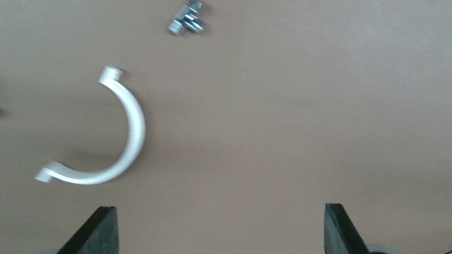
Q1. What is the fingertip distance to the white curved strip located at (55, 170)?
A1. 436 mm away.

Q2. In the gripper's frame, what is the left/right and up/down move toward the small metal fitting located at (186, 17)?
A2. The gripper should go 73 mm to the left and 121 mm up.

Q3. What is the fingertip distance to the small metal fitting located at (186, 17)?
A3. 374 mm away.

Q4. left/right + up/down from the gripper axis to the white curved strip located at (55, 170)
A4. The sideways and vertical offset from the gripper's axis to the white curved strip located at (55, 170) is 264 mm to the left and 99 mm down.

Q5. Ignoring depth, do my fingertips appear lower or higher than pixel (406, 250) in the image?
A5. In the image, the fingertips appear higher than pixel (406, 250).

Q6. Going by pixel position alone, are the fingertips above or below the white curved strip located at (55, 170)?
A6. In the image, the fingertips are below the white curved strip located at (55, 170).

